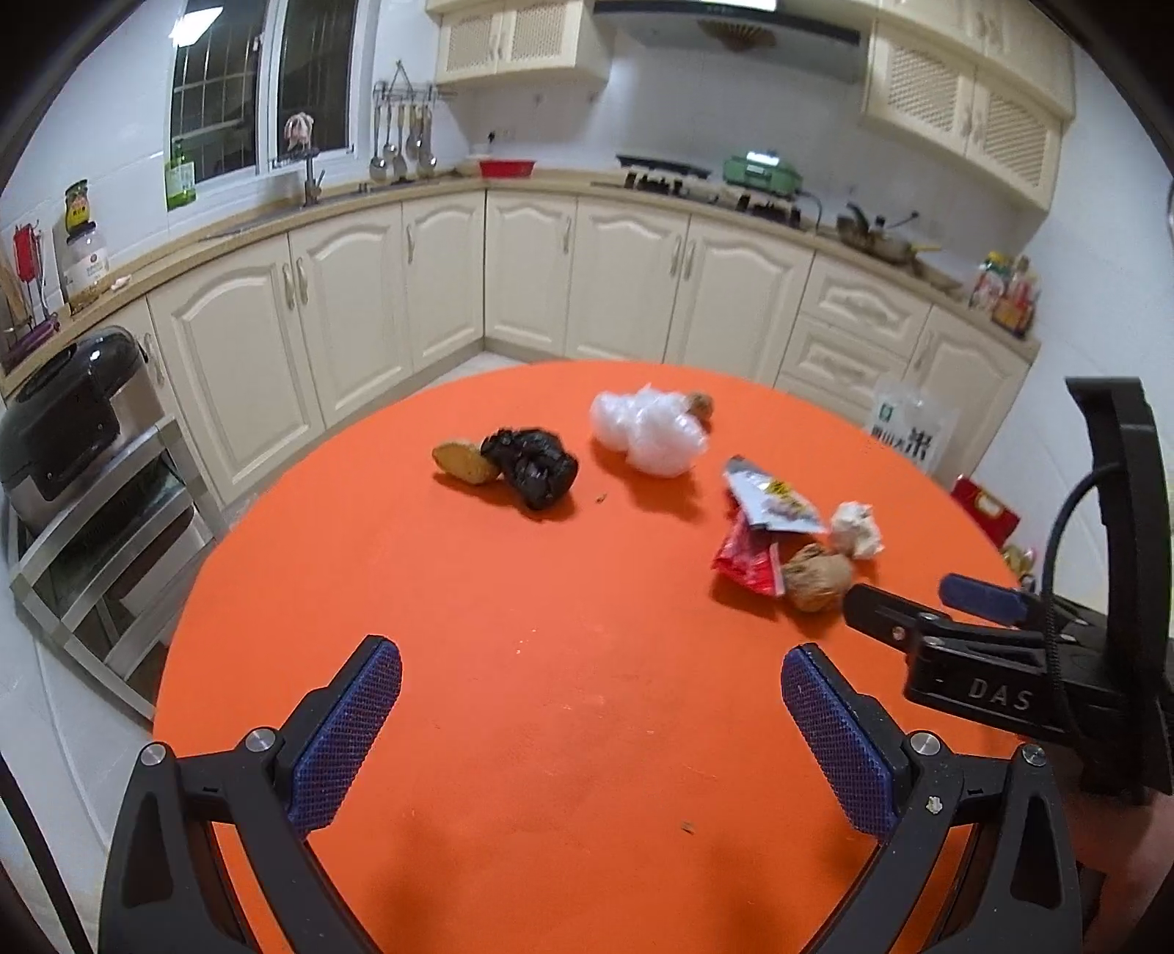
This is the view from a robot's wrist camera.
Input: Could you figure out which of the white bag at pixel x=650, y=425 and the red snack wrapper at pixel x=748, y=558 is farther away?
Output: the white bag
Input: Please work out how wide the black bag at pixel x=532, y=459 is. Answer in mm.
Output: roughly 58 millimetres
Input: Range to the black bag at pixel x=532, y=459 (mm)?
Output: roughly 293 millimetres
